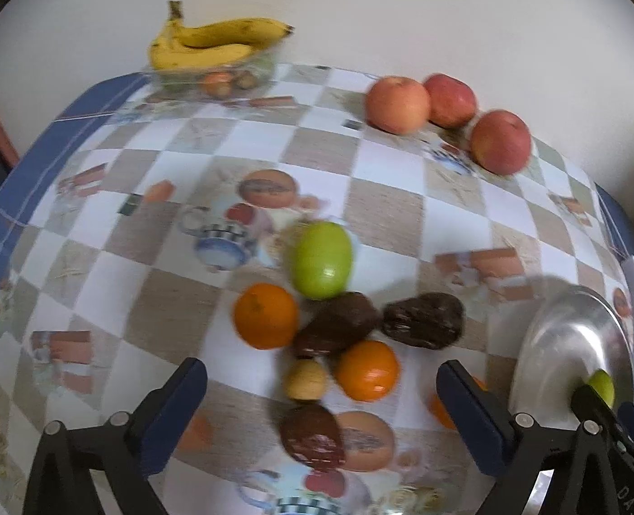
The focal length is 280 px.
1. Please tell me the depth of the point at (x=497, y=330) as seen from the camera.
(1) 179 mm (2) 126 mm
(1) 179 mm
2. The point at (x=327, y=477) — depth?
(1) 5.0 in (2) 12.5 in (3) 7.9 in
(1) 5.0 in
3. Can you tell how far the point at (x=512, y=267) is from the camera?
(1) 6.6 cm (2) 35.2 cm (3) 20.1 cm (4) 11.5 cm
(3) 20.1 cm
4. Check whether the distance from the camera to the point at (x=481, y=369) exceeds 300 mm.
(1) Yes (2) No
(2) No
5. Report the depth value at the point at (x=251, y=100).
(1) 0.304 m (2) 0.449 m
(1) 0.304 m
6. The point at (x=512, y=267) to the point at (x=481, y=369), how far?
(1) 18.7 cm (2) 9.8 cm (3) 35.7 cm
(2) 9.8 cm
